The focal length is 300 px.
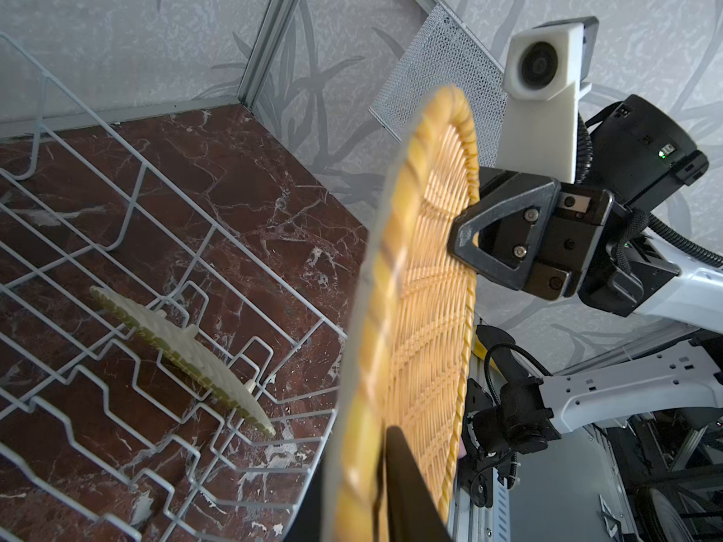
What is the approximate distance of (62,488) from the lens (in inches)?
9.53

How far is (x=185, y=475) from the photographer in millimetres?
289

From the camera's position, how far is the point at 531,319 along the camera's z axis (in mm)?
756

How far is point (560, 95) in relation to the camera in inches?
6.77

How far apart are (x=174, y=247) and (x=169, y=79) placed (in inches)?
12.93

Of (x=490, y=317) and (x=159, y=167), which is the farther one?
(x=490, y=317)

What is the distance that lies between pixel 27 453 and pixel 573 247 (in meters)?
0.42

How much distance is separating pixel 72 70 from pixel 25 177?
0.16m

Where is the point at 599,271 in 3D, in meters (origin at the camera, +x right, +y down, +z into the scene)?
(0.204, 0.000, 0.255)

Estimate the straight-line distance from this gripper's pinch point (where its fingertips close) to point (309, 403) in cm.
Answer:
33.1

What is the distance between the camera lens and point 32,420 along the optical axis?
252 mm

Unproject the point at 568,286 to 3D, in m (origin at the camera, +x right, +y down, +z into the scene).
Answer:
(0.132, 0.009, 0.192)

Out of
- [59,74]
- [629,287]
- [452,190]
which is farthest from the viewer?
[59,74]

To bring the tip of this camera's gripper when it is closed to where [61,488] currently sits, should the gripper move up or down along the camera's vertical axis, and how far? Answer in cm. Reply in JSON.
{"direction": "down", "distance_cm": 10.8}

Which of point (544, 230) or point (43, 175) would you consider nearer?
point (544, 230)

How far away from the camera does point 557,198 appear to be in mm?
190

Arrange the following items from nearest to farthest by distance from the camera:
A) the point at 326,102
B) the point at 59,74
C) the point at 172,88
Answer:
the point at 59,74 → the point at 172,88 → the point at 326,102

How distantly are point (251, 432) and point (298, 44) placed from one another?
2.255ft

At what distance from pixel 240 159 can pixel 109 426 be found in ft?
1.44

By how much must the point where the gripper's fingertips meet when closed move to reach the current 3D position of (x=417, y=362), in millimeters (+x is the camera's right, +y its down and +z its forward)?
(23, -11, 42)

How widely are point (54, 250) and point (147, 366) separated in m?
0.15

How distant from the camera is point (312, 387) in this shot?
0.42 m

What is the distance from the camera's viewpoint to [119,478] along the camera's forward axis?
10.21 inches

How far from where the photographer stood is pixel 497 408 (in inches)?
20.45

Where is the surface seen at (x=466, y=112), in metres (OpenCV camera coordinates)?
(0.035, -0.049, 0.100)

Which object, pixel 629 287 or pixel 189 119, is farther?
pixel 189 119

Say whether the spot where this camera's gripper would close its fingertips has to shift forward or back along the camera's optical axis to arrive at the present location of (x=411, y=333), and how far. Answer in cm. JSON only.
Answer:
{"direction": "forward", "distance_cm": 3.1}
